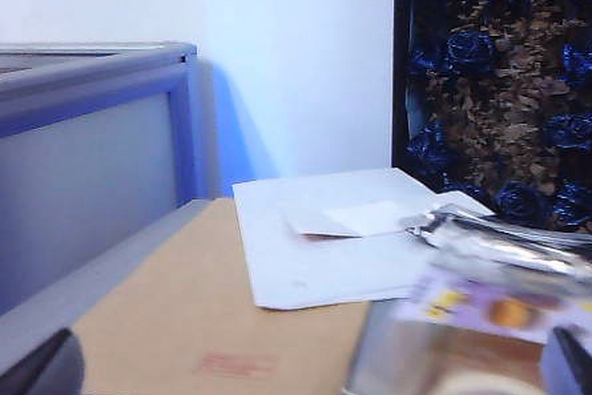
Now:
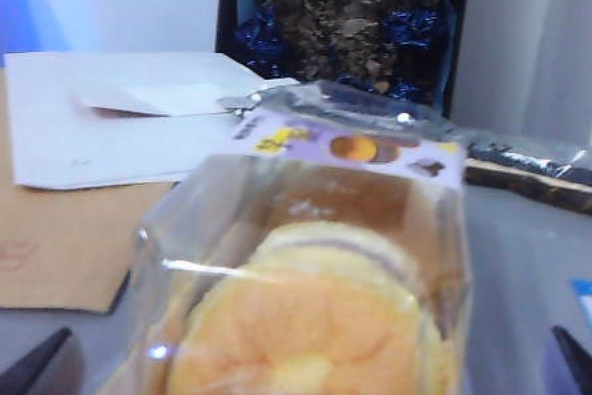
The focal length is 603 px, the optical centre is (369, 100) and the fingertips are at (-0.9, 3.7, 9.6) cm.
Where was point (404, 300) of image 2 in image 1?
out of view
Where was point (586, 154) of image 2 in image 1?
out of view
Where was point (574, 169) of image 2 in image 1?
out of view
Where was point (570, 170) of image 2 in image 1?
out of view
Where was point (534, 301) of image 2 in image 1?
out of view
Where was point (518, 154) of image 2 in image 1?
out of view
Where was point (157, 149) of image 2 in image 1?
[355, 270]
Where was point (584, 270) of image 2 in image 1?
out of view
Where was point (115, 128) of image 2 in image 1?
[321, 251]
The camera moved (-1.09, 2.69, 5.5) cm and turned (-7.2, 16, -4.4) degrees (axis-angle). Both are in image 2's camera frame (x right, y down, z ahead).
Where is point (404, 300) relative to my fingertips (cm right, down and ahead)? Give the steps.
Match in image 1: out of view, so can't triangulate
Depth ≈ 12.5 cm
Right of the camera = (x - centre x) · depth / focal length = (404 - 369) · 12.5 / 603 = 0.7 cm
Down from the camera = (y - centre y) · depth / focal length = (300 - 100) · 12.5 / 603 = 4.1 cm
Offset = (right, down, depth) - fingertips = (0.7, 4.1, 12.5) - (-0.9, 3.7, 9.6) = (1.6, 0.4, 2.9) cm
Between the fingers? no
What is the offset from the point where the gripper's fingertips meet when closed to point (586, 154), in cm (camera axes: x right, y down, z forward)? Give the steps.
Match in image 1: out of view, so can't triangulate
Depth ≈ 30.4 cm
Right of the camera = (x - centre x) · depth / focal length = (586 - 369) · 30.4 / 603 = 10.9 cm
Down from the camera = (y - centre y) · depth / focal length = (154 - 100) · 30.4 / 603 = 2.7 cm
Offset = (right, down, depth) - fingertips = (10.9, 2.7, 30.4) - (-0.9, 3.7, 9.6) = (11.8, -1.0, 20.8) cm
Between the fingers? no
